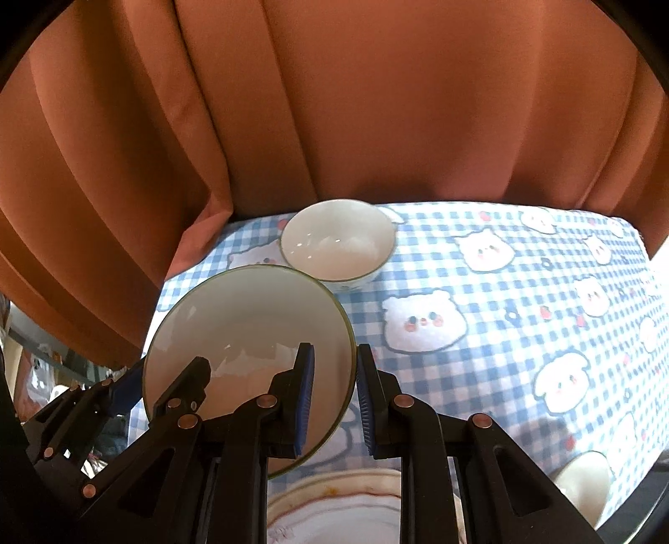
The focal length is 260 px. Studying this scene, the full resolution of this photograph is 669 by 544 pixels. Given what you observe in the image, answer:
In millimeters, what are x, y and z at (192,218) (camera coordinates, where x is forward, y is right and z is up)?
(451, -282, 138)

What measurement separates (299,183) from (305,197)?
0.098ft

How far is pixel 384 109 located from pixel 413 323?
26.7 cm

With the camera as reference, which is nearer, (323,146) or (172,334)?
(172,334)

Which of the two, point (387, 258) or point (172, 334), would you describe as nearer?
point (172, 334)

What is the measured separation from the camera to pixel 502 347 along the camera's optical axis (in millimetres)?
252

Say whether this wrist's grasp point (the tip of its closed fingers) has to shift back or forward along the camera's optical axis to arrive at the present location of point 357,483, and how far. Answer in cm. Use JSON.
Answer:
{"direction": "forward", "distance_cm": 2.9}

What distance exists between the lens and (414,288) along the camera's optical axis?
1.021 feet

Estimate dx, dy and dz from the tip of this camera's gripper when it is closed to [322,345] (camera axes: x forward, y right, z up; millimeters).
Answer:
(9, -7, 5)

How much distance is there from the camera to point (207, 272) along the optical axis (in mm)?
356

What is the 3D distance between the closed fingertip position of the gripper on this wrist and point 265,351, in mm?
54

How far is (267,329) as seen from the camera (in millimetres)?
158

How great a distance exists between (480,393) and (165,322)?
11.56 inches

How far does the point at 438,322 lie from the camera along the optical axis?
28.1 cm

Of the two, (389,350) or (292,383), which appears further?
(389,350)

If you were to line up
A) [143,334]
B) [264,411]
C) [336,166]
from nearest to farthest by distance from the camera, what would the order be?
[264,411] < [336,166] < [143,334]

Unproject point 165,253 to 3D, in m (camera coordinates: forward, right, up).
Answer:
(0.402, -0.308, 0.062)

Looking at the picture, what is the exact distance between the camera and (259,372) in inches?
6.22

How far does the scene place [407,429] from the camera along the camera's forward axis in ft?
0.214

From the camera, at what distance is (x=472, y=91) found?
0.227 meters

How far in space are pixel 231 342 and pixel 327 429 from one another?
90 mm

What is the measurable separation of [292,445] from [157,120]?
1.490ft

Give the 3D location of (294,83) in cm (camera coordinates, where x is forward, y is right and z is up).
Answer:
(22.7, -4.4, 23.5)

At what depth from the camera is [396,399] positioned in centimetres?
7.7

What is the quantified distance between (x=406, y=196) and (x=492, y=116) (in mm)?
201

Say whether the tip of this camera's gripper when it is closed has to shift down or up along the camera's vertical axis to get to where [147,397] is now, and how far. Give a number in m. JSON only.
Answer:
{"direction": "down", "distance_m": 0.026}

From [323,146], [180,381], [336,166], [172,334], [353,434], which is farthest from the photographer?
[336,166]
